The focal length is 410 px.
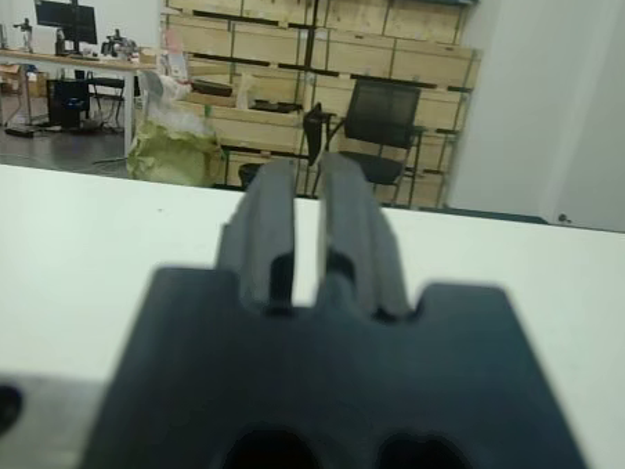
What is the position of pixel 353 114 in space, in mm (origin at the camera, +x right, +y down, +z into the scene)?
(264, -779, 2586)

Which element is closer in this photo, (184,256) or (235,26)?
(184,256)

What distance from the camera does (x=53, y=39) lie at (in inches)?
118.83

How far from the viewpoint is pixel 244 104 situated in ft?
9.105

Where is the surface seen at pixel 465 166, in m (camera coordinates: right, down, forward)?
(0.999, -0.445, 2.653)

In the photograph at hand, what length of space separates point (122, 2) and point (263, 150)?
2183mm

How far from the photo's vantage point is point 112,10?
3.524m

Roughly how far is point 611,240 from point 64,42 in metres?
3.799

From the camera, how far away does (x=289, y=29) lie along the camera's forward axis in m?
2.741

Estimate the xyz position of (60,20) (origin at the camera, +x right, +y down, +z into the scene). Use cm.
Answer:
(-200.0, -169.5, 305.2)

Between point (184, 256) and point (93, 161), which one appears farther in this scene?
point (93, 161)

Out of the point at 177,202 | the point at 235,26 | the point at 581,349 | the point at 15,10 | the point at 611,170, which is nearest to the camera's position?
the point at 581,349

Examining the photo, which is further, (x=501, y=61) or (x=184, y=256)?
(x=501, y=61)

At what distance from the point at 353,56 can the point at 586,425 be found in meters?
2.755

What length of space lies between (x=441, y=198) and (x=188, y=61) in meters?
2.085

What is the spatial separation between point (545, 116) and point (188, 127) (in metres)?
2.116

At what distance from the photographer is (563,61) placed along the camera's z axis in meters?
2.272

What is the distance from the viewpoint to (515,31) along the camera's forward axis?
7.600 ft

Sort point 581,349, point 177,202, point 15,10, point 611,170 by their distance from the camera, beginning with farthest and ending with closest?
point 15,10
point 611,170
point 177,202
point 581,349

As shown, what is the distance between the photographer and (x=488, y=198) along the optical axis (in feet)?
8.697

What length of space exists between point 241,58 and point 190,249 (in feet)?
9.038

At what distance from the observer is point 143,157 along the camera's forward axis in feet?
7.511

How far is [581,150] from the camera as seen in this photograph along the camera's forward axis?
231.0 cm
